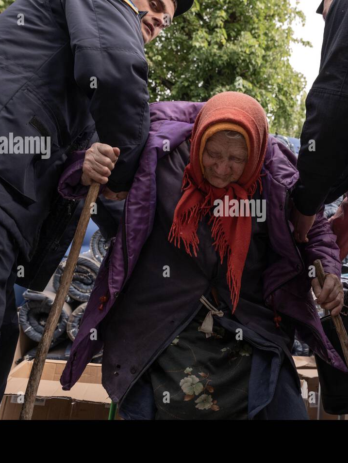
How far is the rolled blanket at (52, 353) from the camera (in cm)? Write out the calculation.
Edge pixels: (23, 356), (69, 356)
Physical span ≈ 35.3 cm
Apparent span = 69 - 23 = 46 px
Focal length ≈ 510 px
Distance from the camera = focal length * physical span / apparent span = 510 * 35.3 / 46 = 391.4 cm
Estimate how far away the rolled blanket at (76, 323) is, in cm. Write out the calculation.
Edge pixels: (83, 302), (71, 340)
Physical span ≈ 30.6 cm
Apparent span = sqrt((83 - 71)^2 + (340 - 302)^2) = 40 px
Distance from the camera = focal length * physical span / apparent span = 510 * 30.6 / 40 = 390.1 cm
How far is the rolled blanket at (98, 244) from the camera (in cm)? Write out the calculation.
Edge pixels: (98, 230), (100, 263)
Physical span ≈ 27.6 cm
Apparent span = sqrt((100 - 98)^2 + (263 - 230)^2) = 33 px
Distance from the camera = focal length * physical span / apparent span = 510 * 27.6 / 33 = 426.5 cm
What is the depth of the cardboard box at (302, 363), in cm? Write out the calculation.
Edge pixels: (294, 362), (315, 362)
Physical span ≈ 15.5 cm
Apparent span = 315 - 294 = 21 px
Distance from the camera = focal length * physical span / apparent span = 510 * 15.5 / 21 = 376.4 cm
